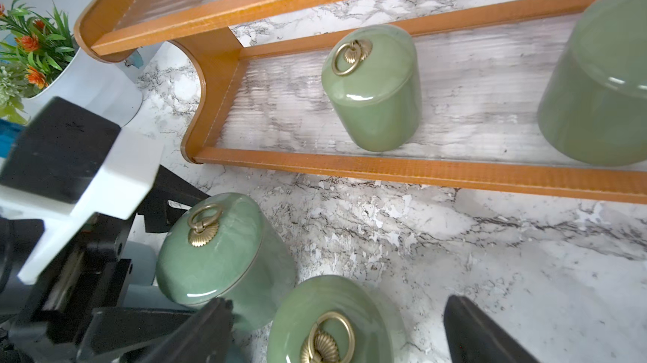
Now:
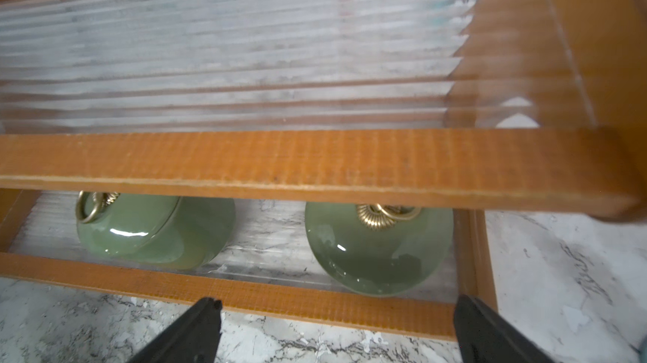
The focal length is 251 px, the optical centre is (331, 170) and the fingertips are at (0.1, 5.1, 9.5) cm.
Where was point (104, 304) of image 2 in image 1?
[295, 187]
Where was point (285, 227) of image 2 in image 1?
[465, 126]
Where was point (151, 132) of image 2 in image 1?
out of view
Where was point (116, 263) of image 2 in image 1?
[311, 150]
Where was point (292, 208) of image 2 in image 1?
[469, 110]
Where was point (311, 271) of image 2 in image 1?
[501, 158]
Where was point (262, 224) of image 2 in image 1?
[439, 125]
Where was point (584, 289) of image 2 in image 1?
out of view
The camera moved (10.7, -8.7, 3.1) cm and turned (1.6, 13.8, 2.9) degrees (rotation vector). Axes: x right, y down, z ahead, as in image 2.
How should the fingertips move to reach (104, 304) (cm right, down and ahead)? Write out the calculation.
In image 1: (295, 187)
Lens distortion: small
Without the rotation = (295, 187) rotated by (-1.6, -13.8, -2.9) degrees = (231, 199)
Shift in x = 231 - 104 = 127 px
Pixels from centre = 231 - 331 = -100 px
Depth = (focal length · move right - pixels from centre · move ahead) / shift = (251 · 10.7 - (-100) · 3.1) / 127 = (2685.7 - (-310)) / 127 = 2995.7 / 127 = 23.6 cm
Right of the camera ≈ -21.5 cm
Down from the camera ≈ 11.8 cm
From the fingertips = (right, down, depth) - fingertips = (-21.5, 11.8, 23.6) - (0.1, 5.1, 9.5) = (-21.6, 6.7, 14.1) cm
Between the fingers? no
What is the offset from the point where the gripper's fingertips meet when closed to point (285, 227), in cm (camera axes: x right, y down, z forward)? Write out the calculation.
In image 1: (465, 126)
Lens distortion: small
Without the rotation = (465, 126) rotated by (-1.6, -13.8, -2.9) degrees = (393, 132)
Shift in x = 393 - 285 = 108 px
Pixels from centre = 393 - 331 = 62 px
Depth = (focal length · move right - pixels from centre · move ahead) / shift = (251 · 10.7 - 62 · 3.1) / 108 = (2685.7 - 192.2) / 108 = 2493.5 / 108 = 23.1 cm
Right of the camera ≈ -4.2 cm
Down from the camera ≈ 4.9 cm
From the fingertips = (right, down, depth) - fingertips = (-4.2, 4.9, 23.1) - (0.1, 5.1, 9.5) = (-4.3, -0.2, 13.6) cm
Between the fingers? no
